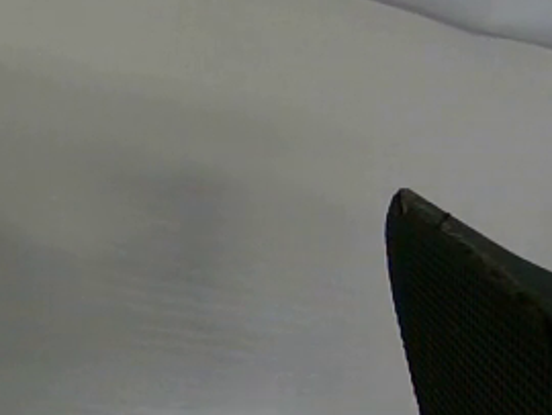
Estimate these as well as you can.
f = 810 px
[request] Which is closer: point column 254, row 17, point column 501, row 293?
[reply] Point column 501, row 293
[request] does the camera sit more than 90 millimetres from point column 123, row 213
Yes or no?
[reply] Yes
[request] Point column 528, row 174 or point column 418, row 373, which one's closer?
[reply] Point column 418, row 373
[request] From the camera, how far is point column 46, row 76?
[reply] 218 millimetres
